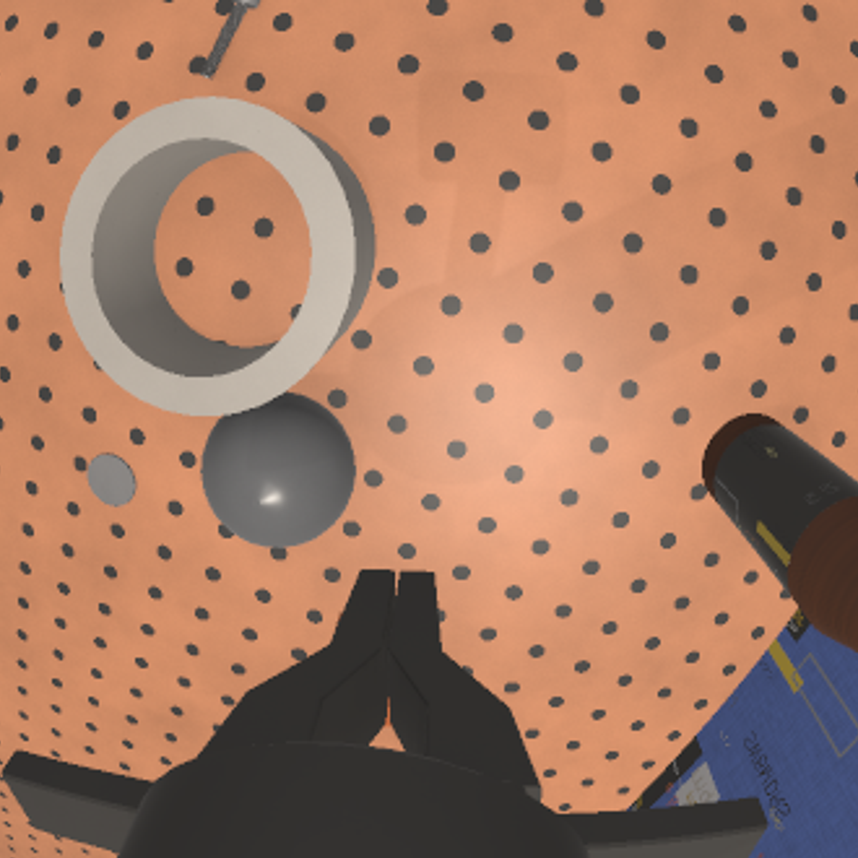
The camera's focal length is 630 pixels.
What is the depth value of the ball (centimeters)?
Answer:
About 19.7 cm
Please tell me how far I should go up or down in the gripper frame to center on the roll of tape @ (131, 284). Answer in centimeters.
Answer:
5.6 cm up
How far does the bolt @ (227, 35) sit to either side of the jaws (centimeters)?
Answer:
7.2 cm left
